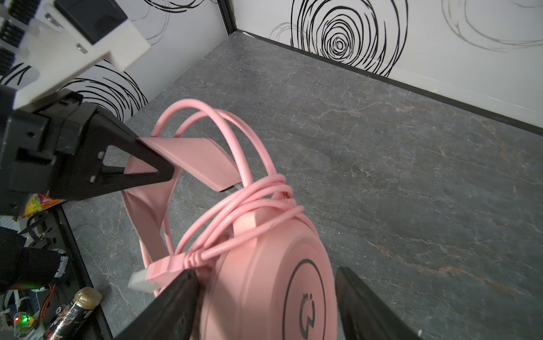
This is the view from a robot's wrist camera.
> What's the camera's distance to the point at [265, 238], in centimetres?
9.3 cm
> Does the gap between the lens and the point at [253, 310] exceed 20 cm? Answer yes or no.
no
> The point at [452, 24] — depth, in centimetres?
34.7 cm
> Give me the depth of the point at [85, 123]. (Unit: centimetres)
13.0 cm
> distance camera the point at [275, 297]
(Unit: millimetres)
83 mm
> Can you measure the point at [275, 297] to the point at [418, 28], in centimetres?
53.4 cm
